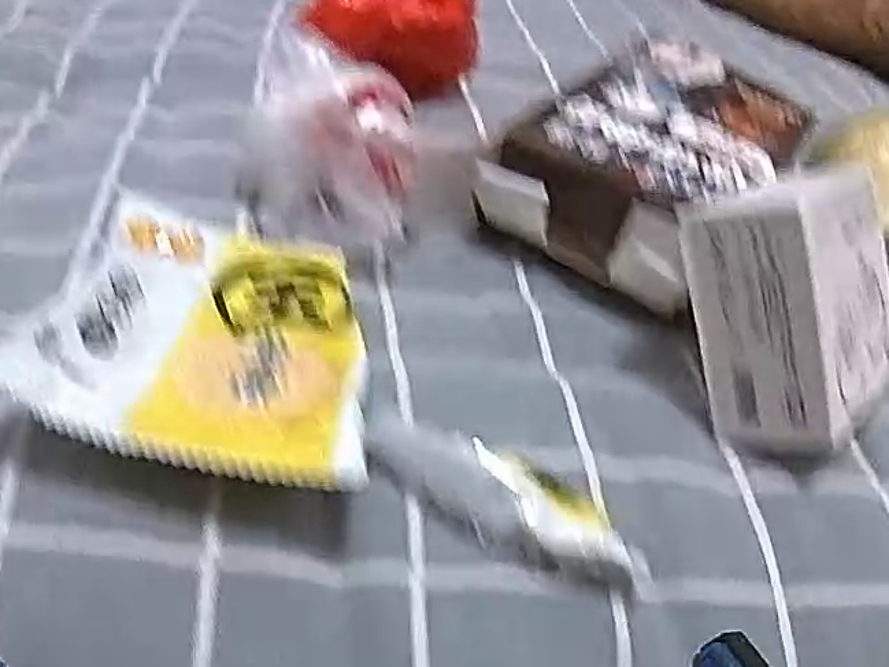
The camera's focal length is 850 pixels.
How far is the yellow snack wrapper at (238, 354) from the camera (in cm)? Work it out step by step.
Physical size: about 8.0 cm
Edge pixels: (50, 304), (363, 388)
Apparent size = sqrt((363 - 50)^2 + (388 - 304)^2) = 324 px
Distance from the camera = focal length * physical size / apparent size = 850 * 8.0 / 324 = 21.0 cm
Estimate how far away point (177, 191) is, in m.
0.29
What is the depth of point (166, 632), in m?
0.18
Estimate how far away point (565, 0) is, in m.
0.56
